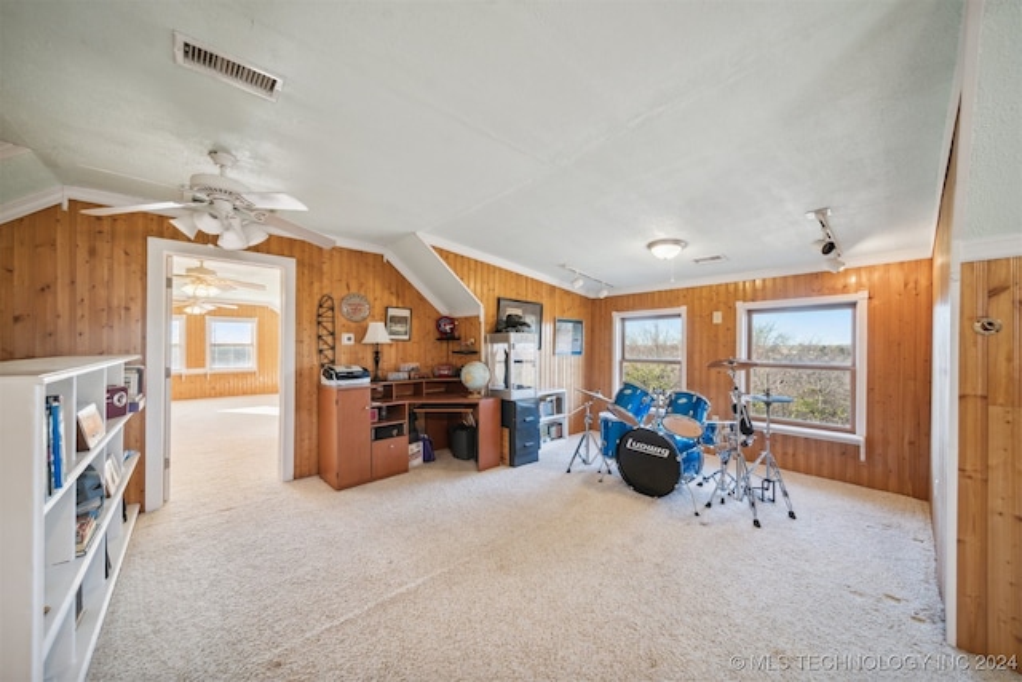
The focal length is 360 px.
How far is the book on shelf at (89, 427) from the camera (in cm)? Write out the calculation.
Edges: (89, 403), (91, 450)
True span: about 22.1 cm
Span in the image = sqrt((91 - 89)^2 + (450 - 403)^2) = 47 px
Distance from the camera = focal length * true span / span in the image = 360 * 22.1 / 47 = 169.3 cm
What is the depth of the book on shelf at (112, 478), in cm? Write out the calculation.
Edges: (112, 454), (112, 495)
True span: about 23.9 cm
Span in the image = 495 - 454 = 41 px
Distance from the camera = focal length * true span / span in the image = 360 * 23.9 / 41 = 209.9 cm
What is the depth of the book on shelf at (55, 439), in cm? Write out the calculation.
Edges: (54, 395), (57, 490)
True span: about 33.4 cm
Span in the image = sqrt((57 - 54)^2 + (490 - 395)^2) = 95 px
Distance from the camera = focal length * true span / span in the image = 360 * 33.4 / 95 = 126.6 cm
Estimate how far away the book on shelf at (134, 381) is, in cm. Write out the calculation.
Edges: (134, 364), (134, 398)
True span: about 24.3 cm
Span in the image = 398 - 364 = 34 px
Distance from the camera = focal length * true span / span in the image = 360 * 24.3 / 34 = 257.3 cm
